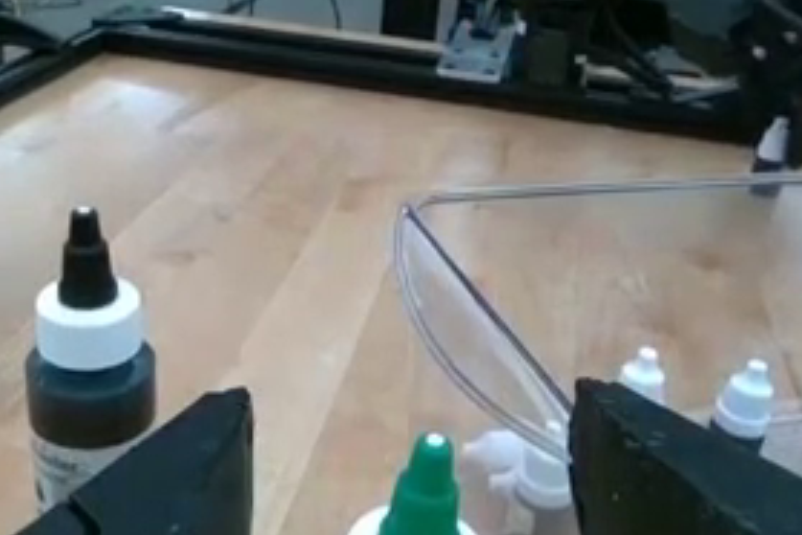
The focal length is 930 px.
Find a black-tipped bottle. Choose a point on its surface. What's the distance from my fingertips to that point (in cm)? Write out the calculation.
Where the fingertips would meet: pixel (404, 409), depth ≈ 11.0 cm
Black-tipped bottle: pixel (90, 369), depth ≈ 23.9 cm
Forward = object depth - fingertip depth = 23.9 - 11.0 = 12.9 cm
Right of the fingertips ≈ -6.8 cm
Down from the fingertips ≈ 1.2 cm
Straight-line distance = √(forward² + right² + down²) = √(12.9² + (-6.8)² + 1.2²) = 14.6 cm
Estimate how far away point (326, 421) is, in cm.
35.5
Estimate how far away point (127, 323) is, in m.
0.241
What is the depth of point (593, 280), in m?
0.474
